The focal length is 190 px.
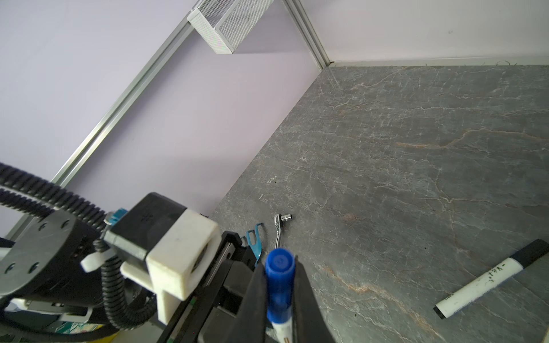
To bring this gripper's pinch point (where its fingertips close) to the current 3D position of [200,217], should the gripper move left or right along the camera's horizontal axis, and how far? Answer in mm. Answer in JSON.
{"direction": "left", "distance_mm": 42}

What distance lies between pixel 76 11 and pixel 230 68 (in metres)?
0.35

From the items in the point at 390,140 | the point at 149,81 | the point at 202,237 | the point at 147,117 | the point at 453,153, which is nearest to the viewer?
the point at 202,237

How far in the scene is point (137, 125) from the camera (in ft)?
1.79

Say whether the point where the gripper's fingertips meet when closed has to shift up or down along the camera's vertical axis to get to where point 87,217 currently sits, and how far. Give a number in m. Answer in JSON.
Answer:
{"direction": "up", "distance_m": 0.021}

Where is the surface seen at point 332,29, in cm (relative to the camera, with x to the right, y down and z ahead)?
(17.1, -39.8, 60.4)

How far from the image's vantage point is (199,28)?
48.3 centimetres

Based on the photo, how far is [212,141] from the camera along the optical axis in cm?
65.1

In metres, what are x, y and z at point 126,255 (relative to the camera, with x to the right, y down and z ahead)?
(-0.076, 0.042, 0.096)

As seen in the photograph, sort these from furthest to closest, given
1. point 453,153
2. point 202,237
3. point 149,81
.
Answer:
1. point 149,81
2. point 453,153
3. point 202,237

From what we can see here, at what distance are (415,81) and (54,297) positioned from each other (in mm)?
609

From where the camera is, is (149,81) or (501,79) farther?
(149,81)

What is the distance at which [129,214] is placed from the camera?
3.92 inches

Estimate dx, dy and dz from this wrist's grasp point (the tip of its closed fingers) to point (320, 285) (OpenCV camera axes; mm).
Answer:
(77, 151, 250)

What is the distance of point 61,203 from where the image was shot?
0.11m

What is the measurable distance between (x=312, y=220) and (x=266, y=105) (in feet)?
1.42

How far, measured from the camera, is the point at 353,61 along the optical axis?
0.64m

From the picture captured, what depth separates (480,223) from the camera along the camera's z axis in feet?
0.84

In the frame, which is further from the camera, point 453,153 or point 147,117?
point 147,117

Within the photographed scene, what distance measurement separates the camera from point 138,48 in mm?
486

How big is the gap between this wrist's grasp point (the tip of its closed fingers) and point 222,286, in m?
0.08

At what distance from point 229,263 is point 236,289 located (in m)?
0.02

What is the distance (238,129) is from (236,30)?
0.30 meters

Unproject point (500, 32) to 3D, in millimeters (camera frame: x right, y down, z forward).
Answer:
(389, -217, 335)

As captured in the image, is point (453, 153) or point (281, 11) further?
point (281, 11)

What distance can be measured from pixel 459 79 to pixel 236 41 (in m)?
0.47

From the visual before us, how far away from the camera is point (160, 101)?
1.798ft
